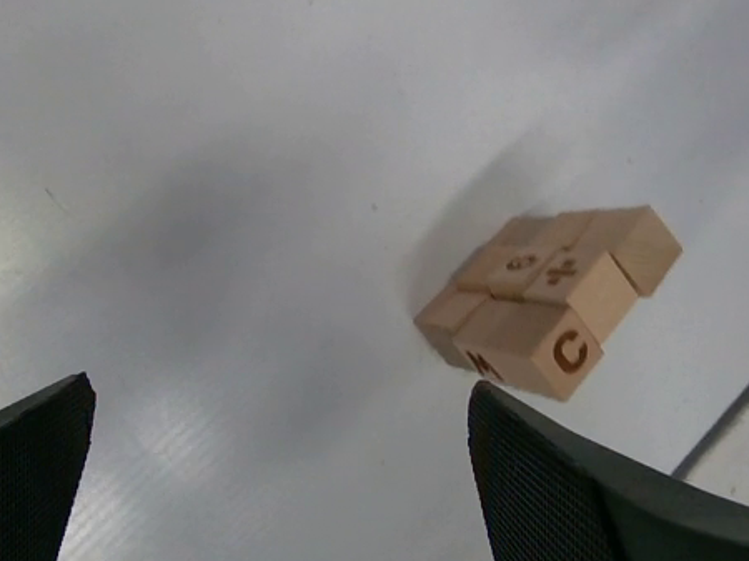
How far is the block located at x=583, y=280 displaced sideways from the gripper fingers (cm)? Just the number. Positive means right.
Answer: 12.4
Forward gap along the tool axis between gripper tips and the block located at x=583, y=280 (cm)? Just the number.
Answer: 10.6
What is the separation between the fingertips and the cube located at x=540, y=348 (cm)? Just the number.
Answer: 16.0
